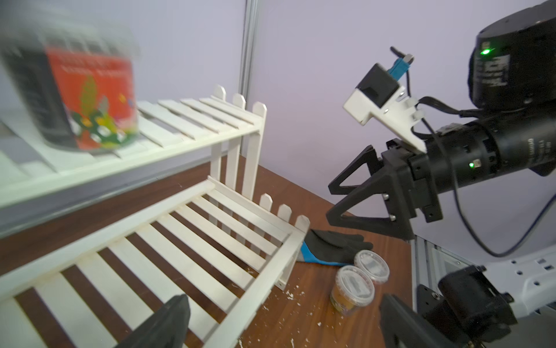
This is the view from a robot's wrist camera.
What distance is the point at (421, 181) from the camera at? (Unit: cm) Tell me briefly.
Looking through the camera, the point at (421, 181) is about 18.0 centimeters away.
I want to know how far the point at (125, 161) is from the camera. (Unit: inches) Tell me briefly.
From the lens, the point at (125, 161) is about 5.4 inches away.
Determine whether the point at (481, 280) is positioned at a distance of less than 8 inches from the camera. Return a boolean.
False
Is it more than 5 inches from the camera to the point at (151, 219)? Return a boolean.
True
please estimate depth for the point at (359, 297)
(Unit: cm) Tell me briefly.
The point at (359, 297) sits 34.5 centimeters from the camera.
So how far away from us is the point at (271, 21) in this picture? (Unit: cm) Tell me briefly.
The distance between the lens and the point at (271, 21) is 61.0 centimeters.
